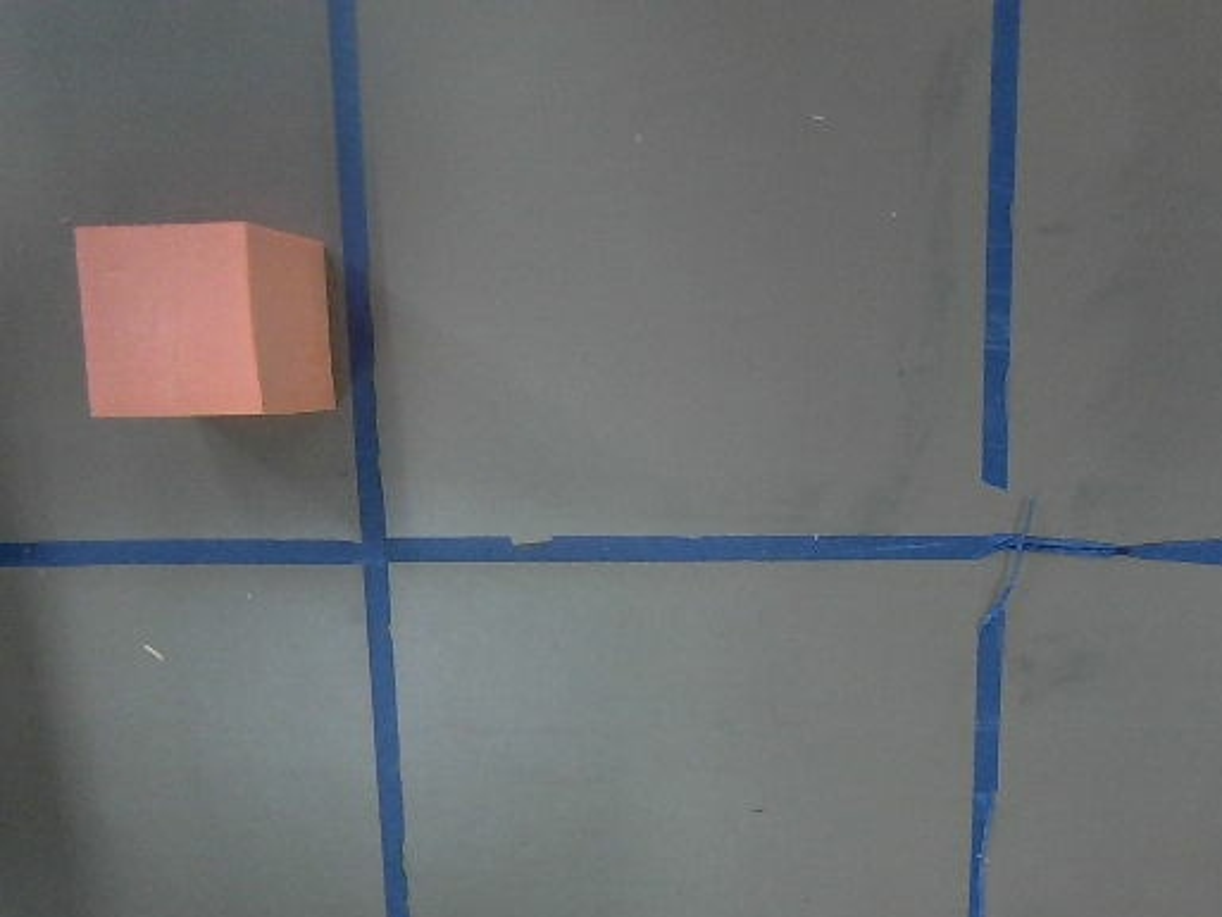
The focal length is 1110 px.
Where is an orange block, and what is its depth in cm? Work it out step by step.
Position in the image: (203, 317)
Edge pixels: (203, 222), (208, 415)
Span in the image = sqrt((208 - 203)^2 + (415 - 222)^2) = 193 px
Physical span ≈ 6.3 cm
Depth = focal length * physical span / span in the image = 1110 * 6.3 / 193 = 36.2 cm
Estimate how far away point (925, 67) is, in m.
0.408
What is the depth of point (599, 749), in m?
0.457
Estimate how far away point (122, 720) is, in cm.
45.8
